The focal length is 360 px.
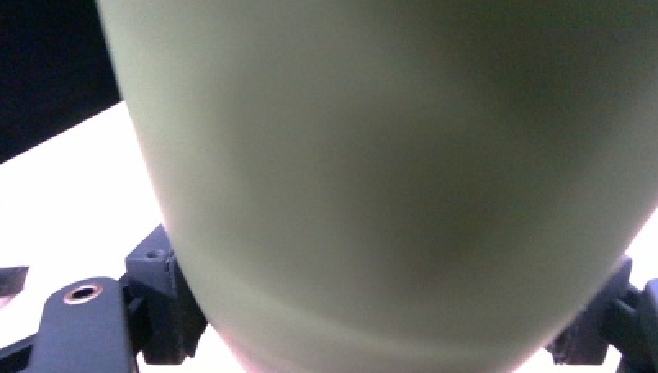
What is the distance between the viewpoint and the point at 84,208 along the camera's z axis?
15.10 inches

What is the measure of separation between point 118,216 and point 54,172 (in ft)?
0.416

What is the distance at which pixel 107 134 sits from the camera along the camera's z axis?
0.474 metres

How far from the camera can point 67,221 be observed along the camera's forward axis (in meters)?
0.371

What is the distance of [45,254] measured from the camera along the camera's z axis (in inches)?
13.47

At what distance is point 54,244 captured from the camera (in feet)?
1.149

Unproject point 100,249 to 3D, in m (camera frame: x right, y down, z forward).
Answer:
(-0.224, 0.062, 0.347)

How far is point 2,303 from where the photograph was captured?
0.266 m

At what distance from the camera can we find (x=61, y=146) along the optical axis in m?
0.458

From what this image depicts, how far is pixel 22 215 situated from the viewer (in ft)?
1.237

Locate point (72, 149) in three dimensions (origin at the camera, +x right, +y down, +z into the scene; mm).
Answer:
(-328, -47, 452)

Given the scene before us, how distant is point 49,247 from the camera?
0.348 metres

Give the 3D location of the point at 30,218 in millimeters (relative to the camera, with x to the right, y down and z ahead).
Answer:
(-317, 34, 375)
